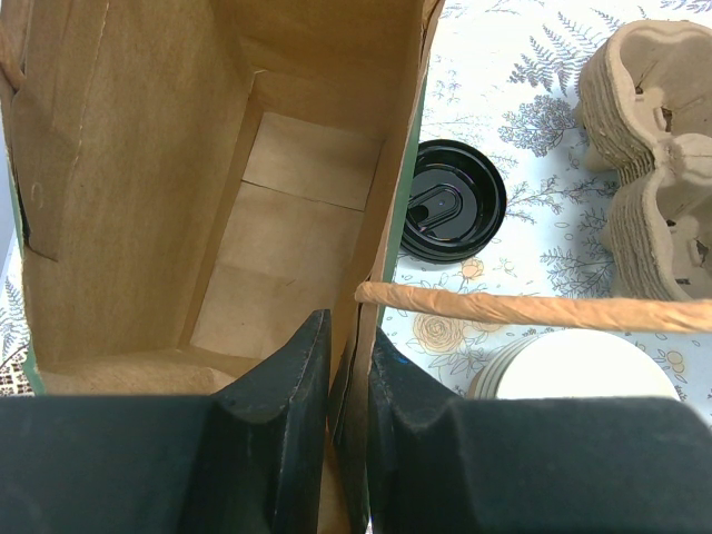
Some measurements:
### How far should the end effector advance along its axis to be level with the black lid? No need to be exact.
About 183 mm

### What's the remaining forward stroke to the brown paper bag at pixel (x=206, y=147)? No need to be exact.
About 132 mm

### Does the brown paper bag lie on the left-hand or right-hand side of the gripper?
Left

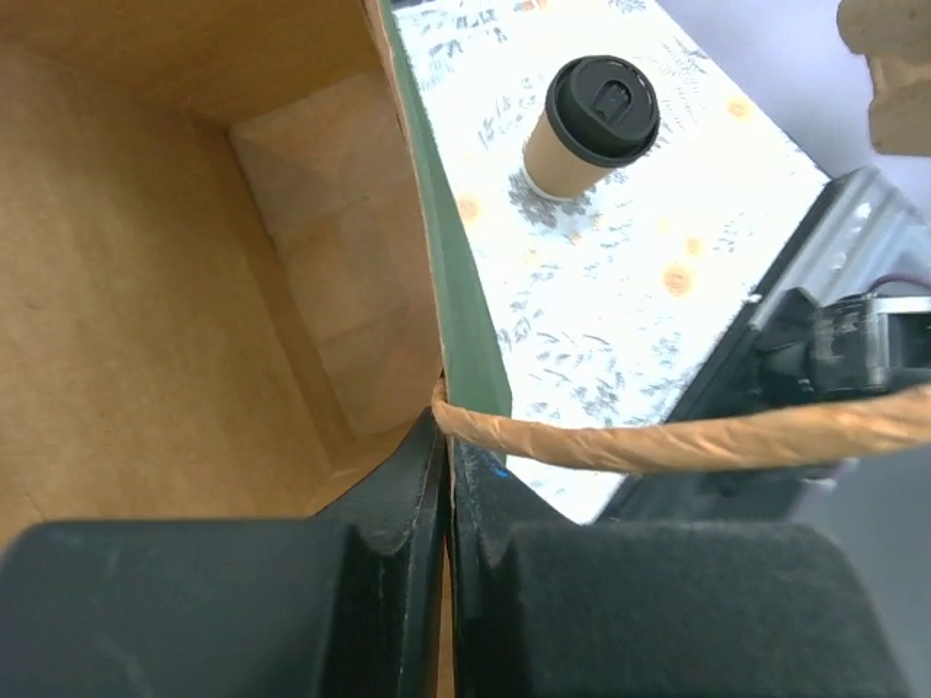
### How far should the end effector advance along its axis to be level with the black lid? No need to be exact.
About 313 mm

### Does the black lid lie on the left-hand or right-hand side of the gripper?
Right

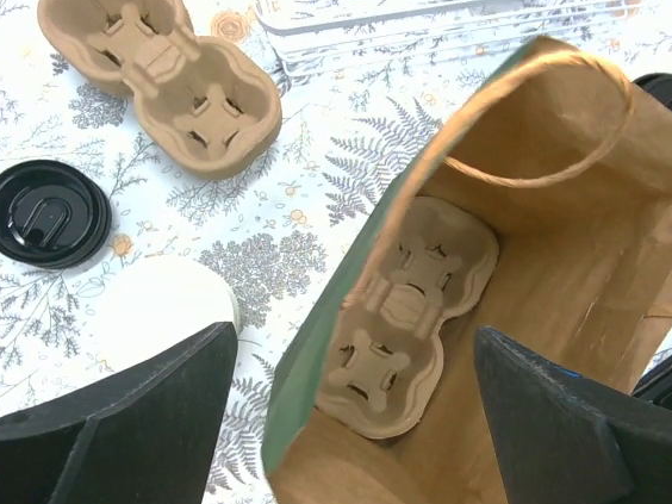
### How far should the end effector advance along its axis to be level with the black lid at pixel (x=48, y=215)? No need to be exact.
About 214 mm

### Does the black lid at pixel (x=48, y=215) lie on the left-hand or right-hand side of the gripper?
Left

